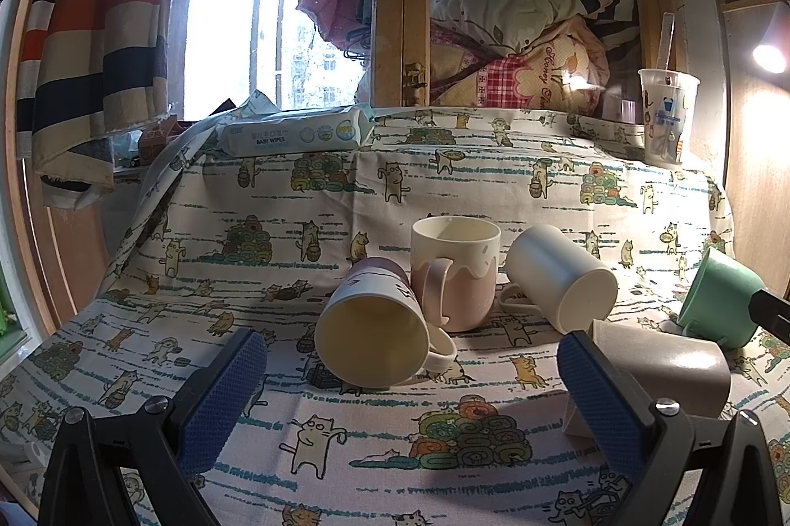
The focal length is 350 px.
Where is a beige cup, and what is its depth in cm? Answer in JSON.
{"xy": [453, 249], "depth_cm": 28.0}
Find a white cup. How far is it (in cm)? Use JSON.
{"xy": [565, 282], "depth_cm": 27.6}
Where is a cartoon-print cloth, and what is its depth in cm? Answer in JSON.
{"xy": [453, 478], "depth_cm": 16.0}
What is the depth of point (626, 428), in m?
0.061
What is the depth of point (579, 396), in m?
0.089
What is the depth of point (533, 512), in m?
0.131
